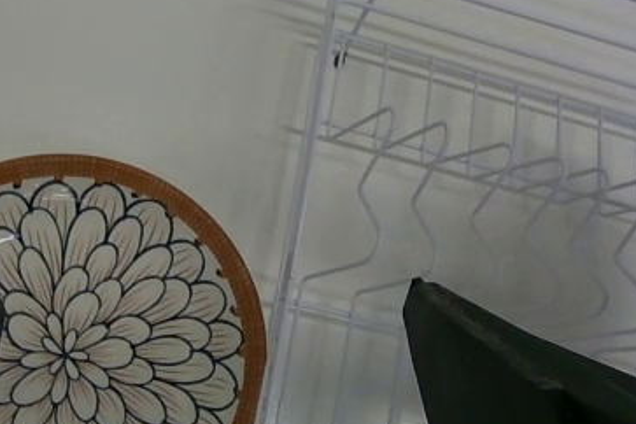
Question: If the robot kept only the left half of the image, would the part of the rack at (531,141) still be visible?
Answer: No

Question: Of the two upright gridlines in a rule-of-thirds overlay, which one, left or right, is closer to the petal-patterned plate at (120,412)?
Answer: Left

